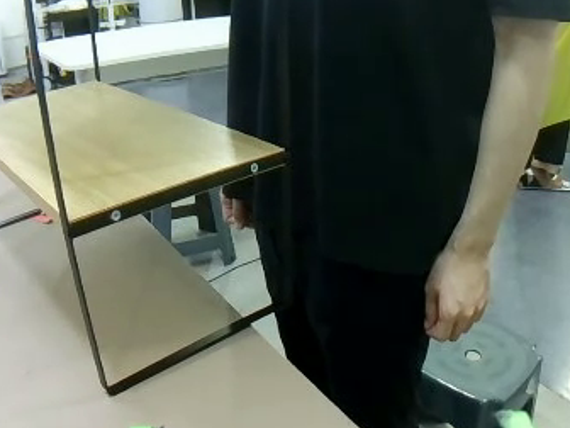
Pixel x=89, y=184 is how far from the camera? ~472 mm.
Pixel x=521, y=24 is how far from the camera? ~528 mm.
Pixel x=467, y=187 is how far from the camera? ~653 mm.
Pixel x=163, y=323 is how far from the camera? ~579 mm.
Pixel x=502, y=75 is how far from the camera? ~554 mm.
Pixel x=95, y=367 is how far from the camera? ~518 mm.
